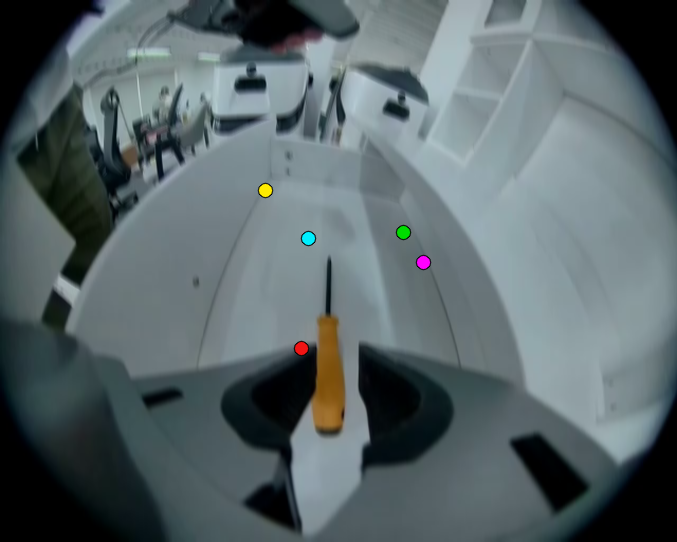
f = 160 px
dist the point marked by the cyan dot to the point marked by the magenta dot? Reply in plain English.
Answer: They're about 182 mm apart.
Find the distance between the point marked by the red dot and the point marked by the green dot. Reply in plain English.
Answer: Roughly 251 mm in a straight line.
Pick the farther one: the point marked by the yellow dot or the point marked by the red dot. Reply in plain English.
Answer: The point marked by the yellow dot is the farther one.
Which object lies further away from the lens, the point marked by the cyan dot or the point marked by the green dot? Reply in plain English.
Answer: The point marked by the green dot, I'd say.
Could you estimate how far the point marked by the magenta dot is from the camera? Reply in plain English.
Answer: Its depth is about 237 mm.
